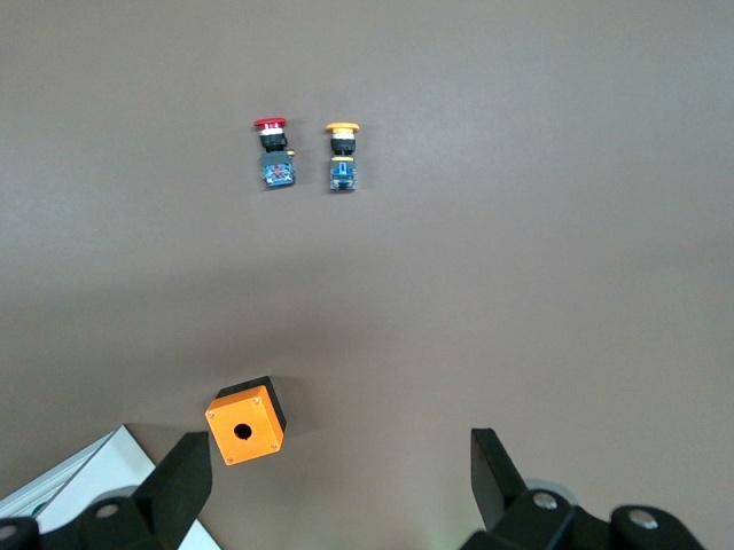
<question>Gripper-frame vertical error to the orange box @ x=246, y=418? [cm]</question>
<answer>15.6 cm down</answer>
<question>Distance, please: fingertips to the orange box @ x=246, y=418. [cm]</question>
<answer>41.6 cm</answer>
